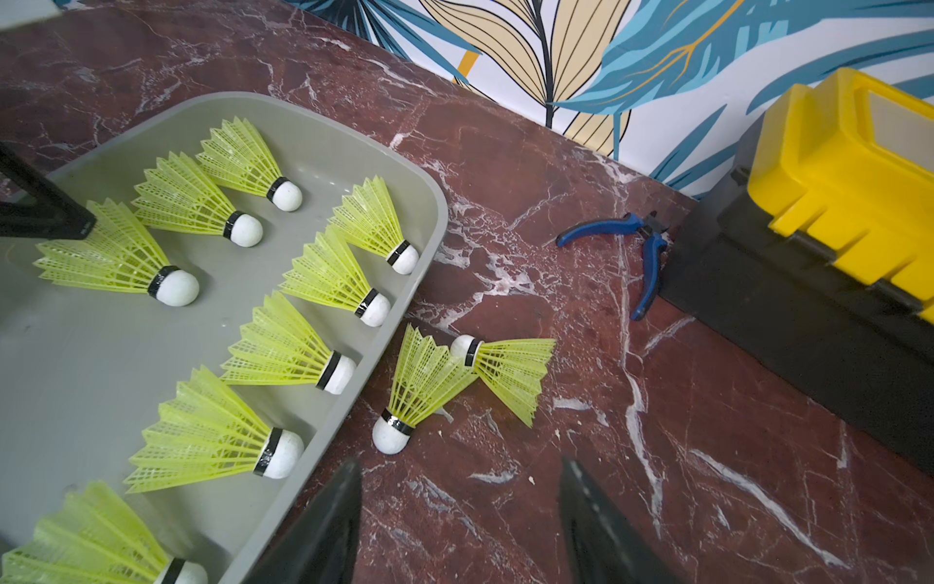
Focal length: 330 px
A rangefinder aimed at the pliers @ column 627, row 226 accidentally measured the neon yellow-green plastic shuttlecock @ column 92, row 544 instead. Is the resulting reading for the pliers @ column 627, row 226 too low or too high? too low
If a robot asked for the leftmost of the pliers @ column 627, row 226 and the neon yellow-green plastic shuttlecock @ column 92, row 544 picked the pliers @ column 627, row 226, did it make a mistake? yes
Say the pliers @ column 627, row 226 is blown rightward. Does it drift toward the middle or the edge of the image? the edge
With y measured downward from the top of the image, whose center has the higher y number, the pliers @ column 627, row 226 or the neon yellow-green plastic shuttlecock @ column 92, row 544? the neon yellow-green plastic shuttlecock
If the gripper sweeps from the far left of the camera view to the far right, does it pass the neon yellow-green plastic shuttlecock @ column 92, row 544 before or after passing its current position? before
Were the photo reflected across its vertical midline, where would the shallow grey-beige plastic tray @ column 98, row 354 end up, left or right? right
